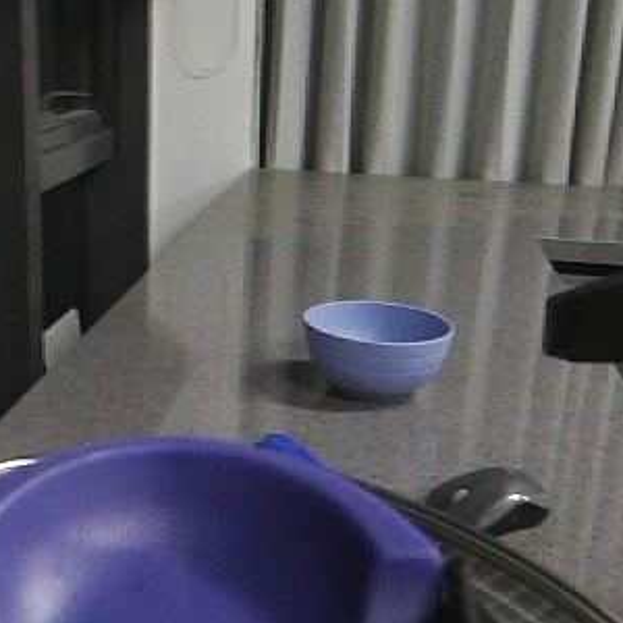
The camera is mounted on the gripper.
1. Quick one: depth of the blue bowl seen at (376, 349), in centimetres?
Approximately 94.9 centimetres
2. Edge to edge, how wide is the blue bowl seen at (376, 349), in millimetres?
Approximately 128 millimetres
